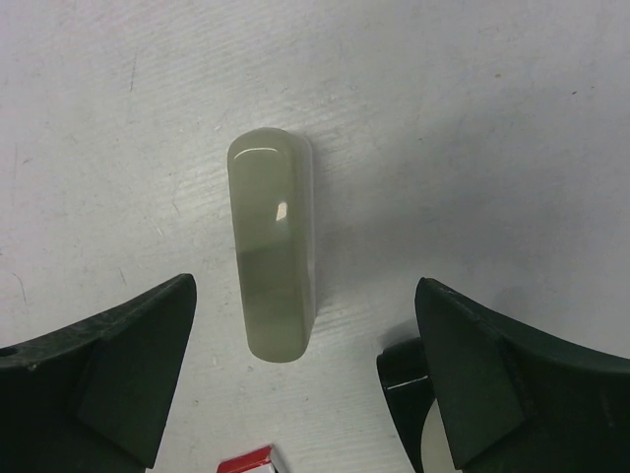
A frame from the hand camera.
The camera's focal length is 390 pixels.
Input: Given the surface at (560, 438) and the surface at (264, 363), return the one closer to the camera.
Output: The surface at (560, 438).
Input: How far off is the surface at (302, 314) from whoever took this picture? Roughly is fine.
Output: About 170 millimeters.
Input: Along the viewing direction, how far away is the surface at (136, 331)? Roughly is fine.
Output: About 98 millimeters.
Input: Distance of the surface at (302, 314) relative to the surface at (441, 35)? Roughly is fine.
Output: About 141 millimeters.
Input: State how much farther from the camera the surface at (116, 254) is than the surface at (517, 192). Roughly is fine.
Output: About 35 millimeters.
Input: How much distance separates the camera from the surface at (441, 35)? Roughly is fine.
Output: About 175 millimeters.
